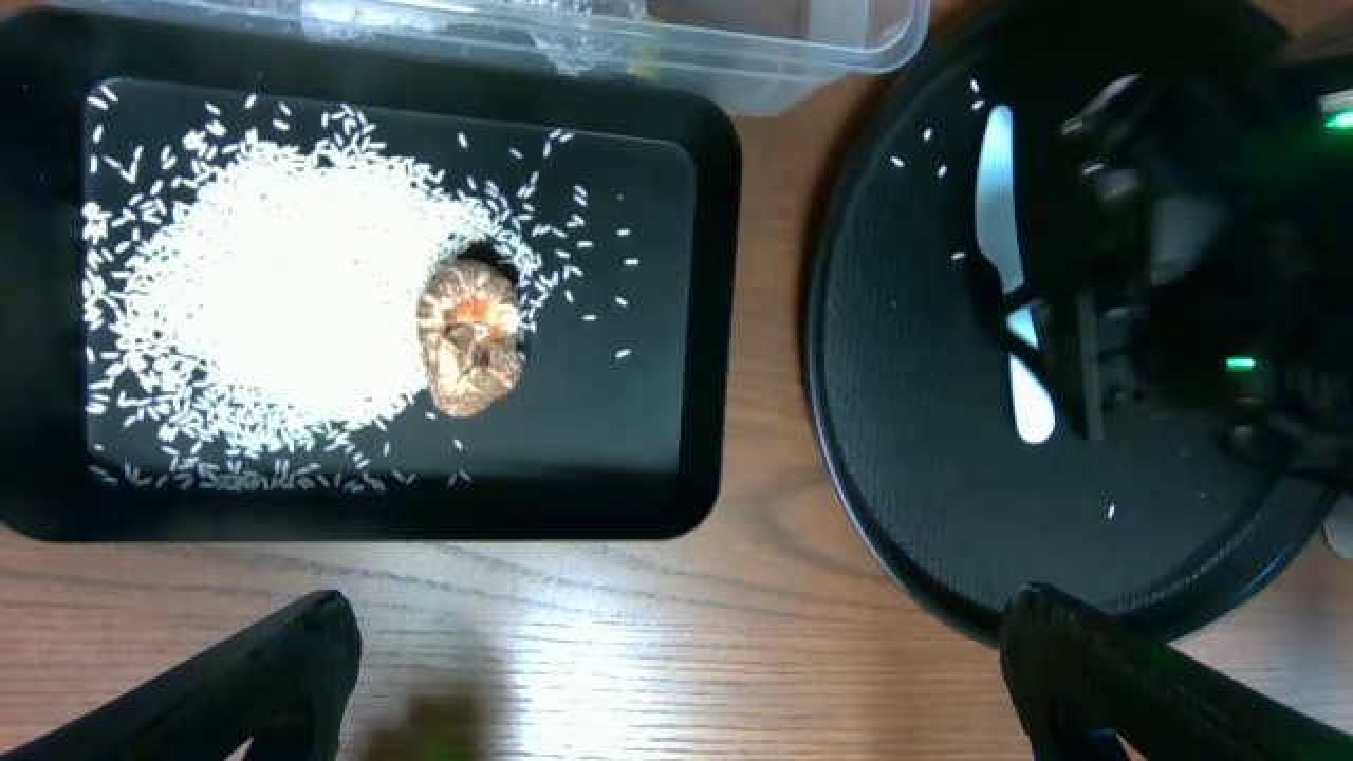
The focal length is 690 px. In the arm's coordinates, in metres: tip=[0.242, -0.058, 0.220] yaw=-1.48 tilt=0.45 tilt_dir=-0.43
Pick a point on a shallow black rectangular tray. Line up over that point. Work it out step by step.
Shallow black rectangular tray: at (595, 451)
Where the gripper would land: (566, 419)
Gap right in the picture ≈ 0.014 m
Gap up in the picture ≈ -0.015 m
Picture right, in the arm's axes = (cos(yaw), sin(yaw)) = (cos(-1.48), sin(-1.48)) = (0.091, -0.996)
Picture up, in the arm's axes = (-sin(yaw), cos(yaw)) = (0.996, 0.091)
Move = gap right × picture right + gap up × picture up = 0.014 × (0.091, -0.996) + (-0.015) × (0.996, 0.091) = (-0.014, -0.015) m
Target = tip + move = (0.242, -0.058) + (-0.014, -0.015) = (0.228, -0.073) m
Length of the move = √((-0.014)² + (-0.015)²) = 0.021 m
Lined up before the move (within 0.02 m)? 0.021 ≥ 0.02, so no
